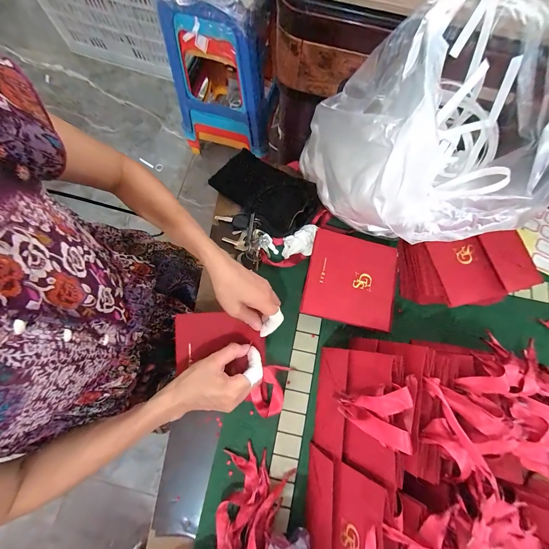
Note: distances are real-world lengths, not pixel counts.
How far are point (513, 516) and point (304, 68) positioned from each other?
621mm

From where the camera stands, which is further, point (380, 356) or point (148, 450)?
point (148, 450)

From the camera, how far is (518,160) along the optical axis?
301mm

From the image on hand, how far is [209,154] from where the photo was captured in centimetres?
109.3

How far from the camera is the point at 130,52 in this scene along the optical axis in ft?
3.744

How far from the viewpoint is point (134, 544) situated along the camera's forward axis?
739 millimetres

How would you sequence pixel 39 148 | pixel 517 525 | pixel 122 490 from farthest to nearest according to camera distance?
pixel 122 490 > pixel 517 525 > pixel 39 148

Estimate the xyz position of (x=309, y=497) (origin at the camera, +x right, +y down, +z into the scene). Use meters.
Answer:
(0.048, 0.304, 0.347)

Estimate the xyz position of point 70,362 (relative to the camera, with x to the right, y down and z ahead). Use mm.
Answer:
(-217, 94, 271)

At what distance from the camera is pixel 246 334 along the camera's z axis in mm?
395

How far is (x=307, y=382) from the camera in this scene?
1.356ft

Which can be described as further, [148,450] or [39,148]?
[148,450]

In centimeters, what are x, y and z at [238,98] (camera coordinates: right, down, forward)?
(-16.3, -79.3, 114.6)

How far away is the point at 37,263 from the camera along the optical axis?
22.8cm

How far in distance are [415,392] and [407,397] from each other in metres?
0.034

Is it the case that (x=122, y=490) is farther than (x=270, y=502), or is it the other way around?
(x=122, y=490)

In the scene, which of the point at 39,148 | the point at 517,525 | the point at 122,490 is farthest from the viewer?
the point at 122,490

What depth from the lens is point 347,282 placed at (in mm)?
413

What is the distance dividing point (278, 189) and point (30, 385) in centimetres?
43.0

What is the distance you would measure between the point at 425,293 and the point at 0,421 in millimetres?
533

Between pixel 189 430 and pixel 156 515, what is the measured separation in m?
0.110

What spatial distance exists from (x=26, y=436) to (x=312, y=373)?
36.4cm

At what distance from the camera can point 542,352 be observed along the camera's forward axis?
431mm
